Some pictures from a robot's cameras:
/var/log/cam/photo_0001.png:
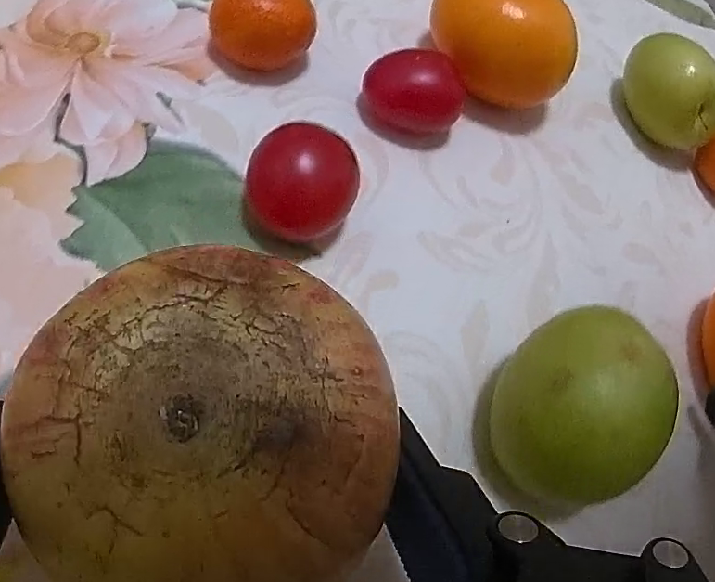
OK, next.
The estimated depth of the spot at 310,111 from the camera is 19cm.
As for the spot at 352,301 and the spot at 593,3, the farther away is the spot at 593,3.
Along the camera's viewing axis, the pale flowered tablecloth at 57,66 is 16cm out.
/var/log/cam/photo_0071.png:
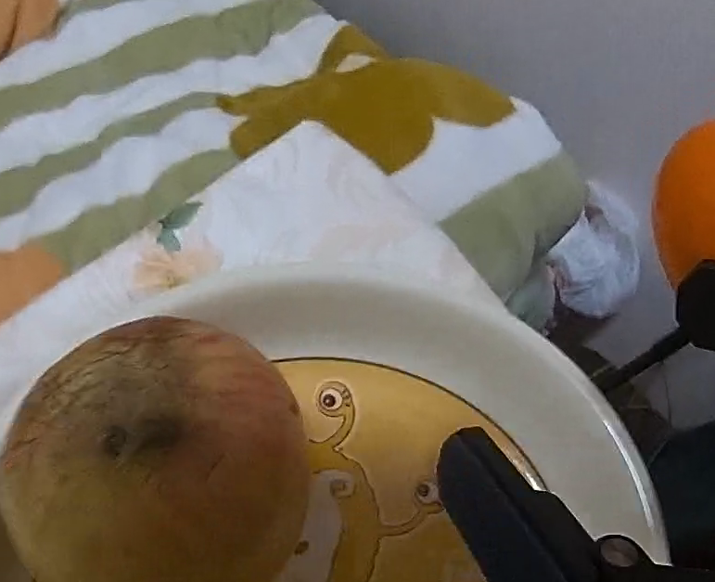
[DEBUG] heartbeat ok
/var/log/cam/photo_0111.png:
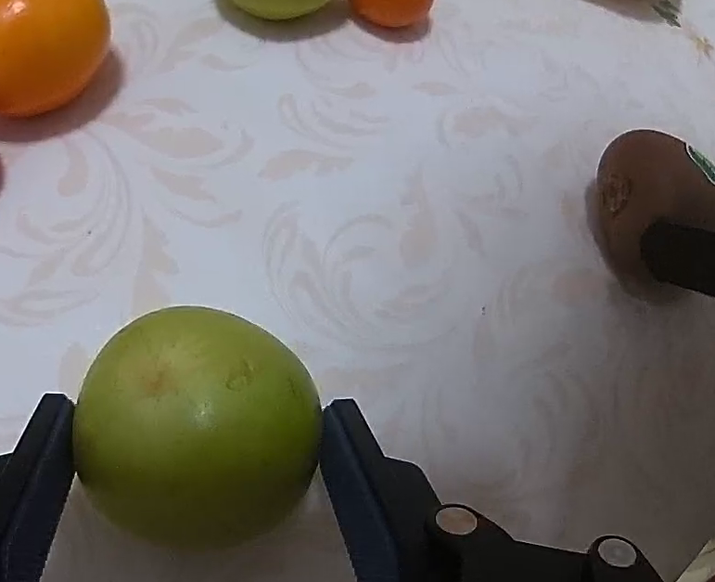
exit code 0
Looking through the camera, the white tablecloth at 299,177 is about 18cm away.
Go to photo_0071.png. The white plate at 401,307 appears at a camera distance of 17cm.
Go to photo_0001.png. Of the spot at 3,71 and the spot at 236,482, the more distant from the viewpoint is the spot at 3,71.
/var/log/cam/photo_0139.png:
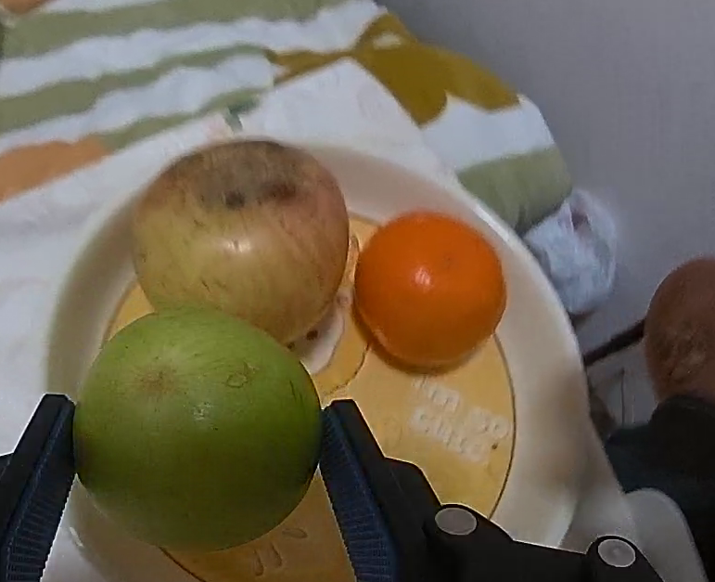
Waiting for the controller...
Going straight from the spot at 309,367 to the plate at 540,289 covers 10cm.
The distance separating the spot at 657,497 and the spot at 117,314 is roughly 23cm.
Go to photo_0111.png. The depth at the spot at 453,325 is 17cm.
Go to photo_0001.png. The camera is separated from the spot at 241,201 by 16cm.
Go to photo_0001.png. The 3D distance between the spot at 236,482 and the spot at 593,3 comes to 34cm.
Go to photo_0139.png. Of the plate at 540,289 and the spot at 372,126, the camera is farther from the spot at 372,126.
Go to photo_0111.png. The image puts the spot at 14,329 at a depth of 13cm.
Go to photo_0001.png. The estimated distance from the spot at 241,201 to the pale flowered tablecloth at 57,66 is 8cm.
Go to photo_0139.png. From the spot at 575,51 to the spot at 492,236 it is 56cm.
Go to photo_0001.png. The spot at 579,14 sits 28cm from the camera.
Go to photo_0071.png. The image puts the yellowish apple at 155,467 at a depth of 10cm.
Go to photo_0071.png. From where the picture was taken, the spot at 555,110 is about 66cm away.
